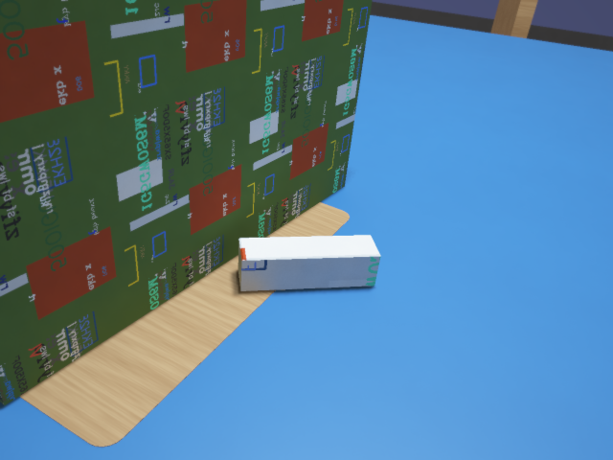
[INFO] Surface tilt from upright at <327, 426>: 90°
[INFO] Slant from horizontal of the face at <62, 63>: 90°
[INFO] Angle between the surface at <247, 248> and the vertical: 89°
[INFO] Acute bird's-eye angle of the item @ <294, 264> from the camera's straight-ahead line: 77°
